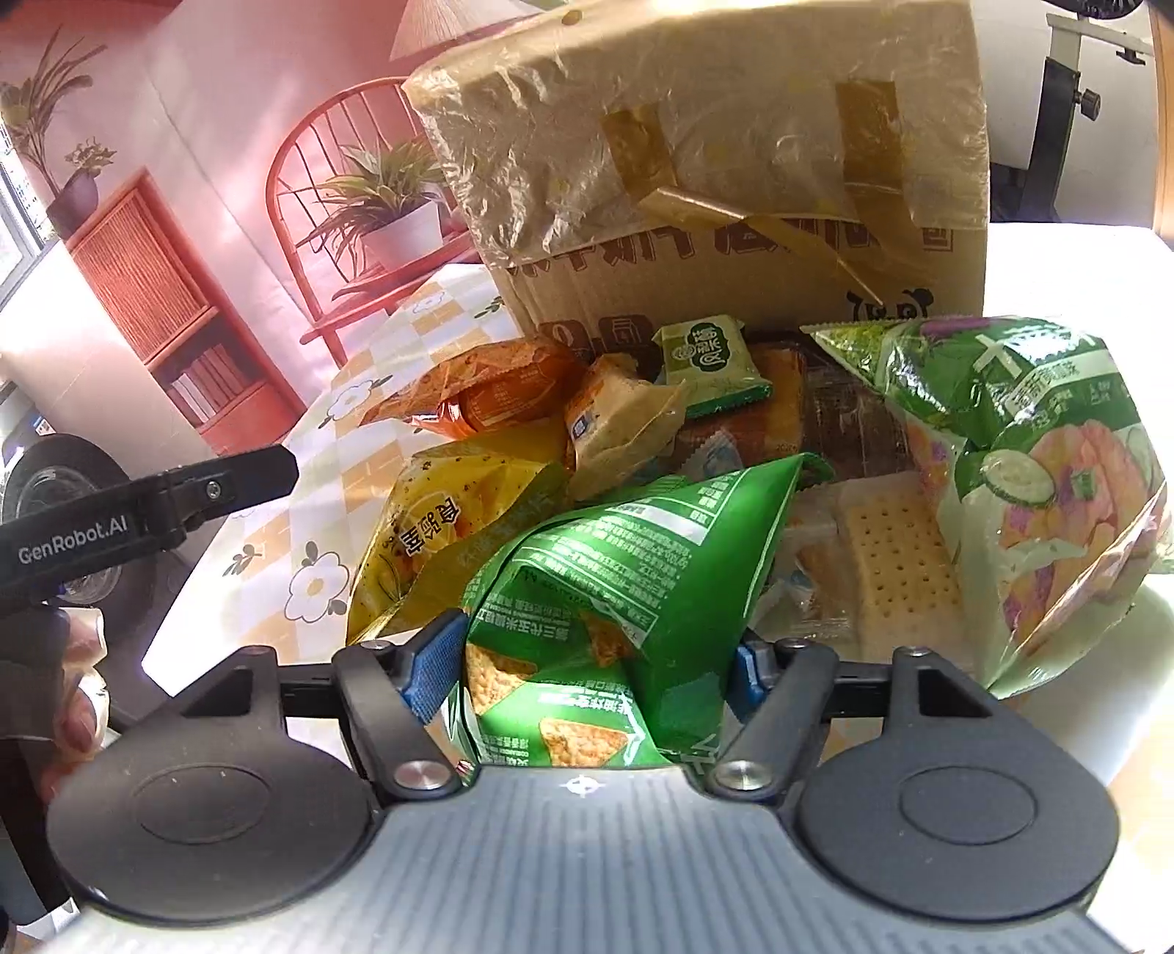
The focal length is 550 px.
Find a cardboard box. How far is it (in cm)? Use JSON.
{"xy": [646, 164], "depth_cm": 23.2}
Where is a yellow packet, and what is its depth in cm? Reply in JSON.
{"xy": [462, 498], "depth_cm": 22.7}
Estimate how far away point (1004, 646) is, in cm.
11.6
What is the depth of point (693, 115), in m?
0.20
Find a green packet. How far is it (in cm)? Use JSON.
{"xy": [706, 352], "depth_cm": 25.7}
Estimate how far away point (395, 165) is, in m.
0.75
